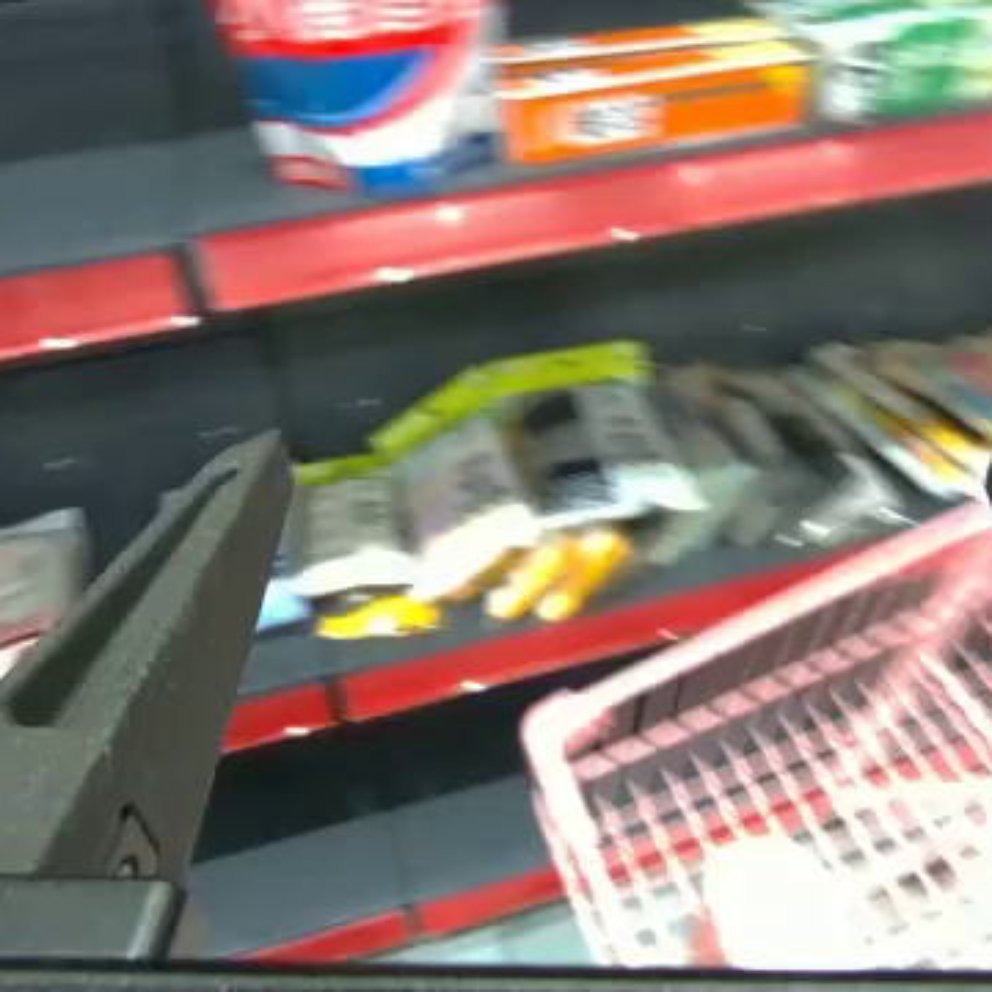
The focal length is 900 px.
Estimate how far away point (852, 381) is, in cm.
99.4
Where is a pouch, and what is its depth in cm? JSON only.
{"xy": [365, 84], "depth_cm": 48.1}
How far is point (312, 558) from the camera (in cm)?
83.7
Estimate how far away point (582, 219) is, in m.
0.540
